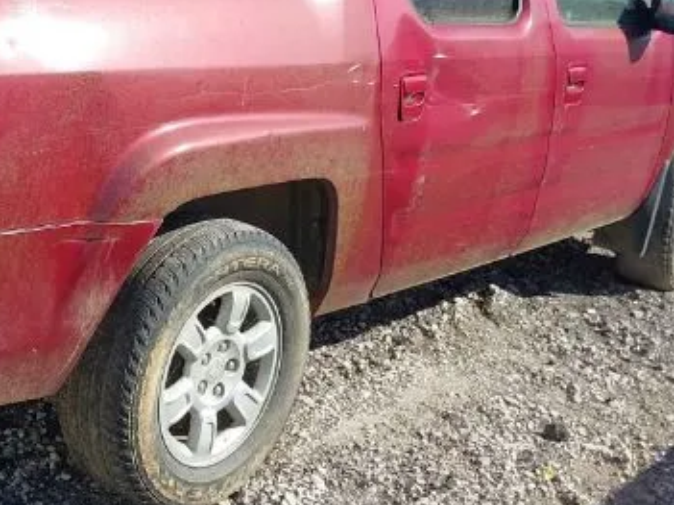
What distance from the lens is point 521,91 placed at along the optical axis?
424 cm

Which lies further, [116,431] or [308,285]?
[308,285]

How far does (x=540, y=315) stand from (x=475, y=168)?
1403 mm

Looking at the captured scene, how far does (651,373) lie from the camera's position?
5.00m

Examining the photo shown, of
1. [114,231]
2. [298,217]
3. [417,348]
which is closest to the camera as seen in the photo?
[114,231]

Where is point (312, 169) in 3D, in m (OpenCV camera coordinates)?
(-0.07, -0.22, 3.49)

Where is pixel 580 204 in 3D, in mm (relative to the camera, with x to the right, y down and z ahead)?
(877, -182, 4913)

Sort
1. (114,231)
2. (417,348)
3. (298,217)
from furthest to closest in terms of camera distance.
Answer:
(417,348) > (298,217) > (114,231)

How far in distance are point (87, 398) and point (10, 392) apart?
9.5 inches

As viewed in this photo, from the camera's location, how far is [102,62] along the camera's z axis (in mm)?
2876

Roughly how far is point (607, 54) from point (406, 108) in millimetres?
1270

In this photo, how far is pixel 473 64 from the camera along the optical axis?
3999 mm

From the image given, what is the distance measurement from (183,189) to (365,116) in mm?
698

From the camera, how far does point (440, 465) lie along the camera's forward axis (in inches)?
159

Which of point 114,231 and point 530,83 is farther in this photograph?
point 530,83

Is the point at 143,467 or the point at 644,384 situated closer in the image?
the point at 143,467

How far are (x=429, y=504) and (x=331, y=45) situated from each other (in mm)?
1326

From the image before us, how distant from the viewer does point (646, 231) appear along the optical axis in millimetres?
5559

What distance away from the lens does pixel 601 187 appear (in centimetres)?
501

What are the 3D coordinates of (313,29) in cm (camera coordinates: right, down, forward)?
(-6, -59, 343)

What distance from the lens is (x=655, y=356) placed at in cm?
517

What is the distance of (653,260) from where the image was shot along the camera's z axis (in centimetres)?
566

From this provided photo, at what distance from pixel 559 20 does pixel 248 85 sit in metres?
1.61
